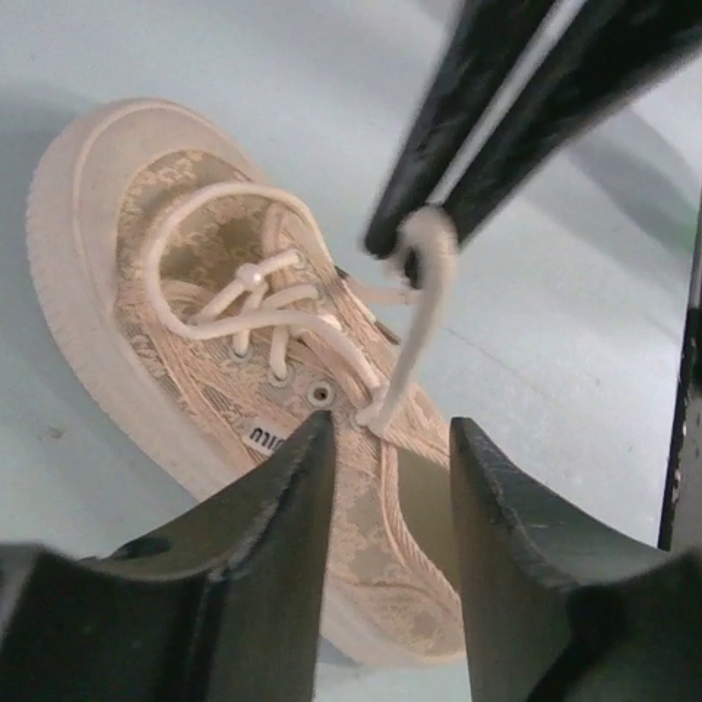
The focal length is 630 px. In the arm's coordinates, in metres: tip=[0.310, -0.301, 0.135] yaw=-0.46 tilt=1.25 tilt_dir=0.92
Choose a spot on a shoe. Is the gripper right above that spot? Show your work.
Shoe: at (221, 340)
Going straight down, the gripper lands at: (232, 480)
Offset right in the image ~ -0.023 m
Offset up in the image ~ 0.041 m
Image right, in the arm's axes = (cos(yaw), sin(yaw)) = (cos(-0.46), sin(-0.46)) = (0.896, -0.444)
Image up, in the arm's axes = (-sin(yaw), cos(yaw)) = (0.444, 0.896)
Move = offset right * image right + offset up * image up = -0.023 * (0.896, -0.444) + 0.041 * (0.444, 0.896) = (-0.002, 0.047) m
New position = tip + move = (0.310, -0.301) + (-0.002, 0.047) = (0.308, -0.254) m
Distance to move = sqrt((-0.002)**2 + 0.047**2) = 0.047 m
Lined up (within 0.02 m)? 0.047 >= 0.02, so no
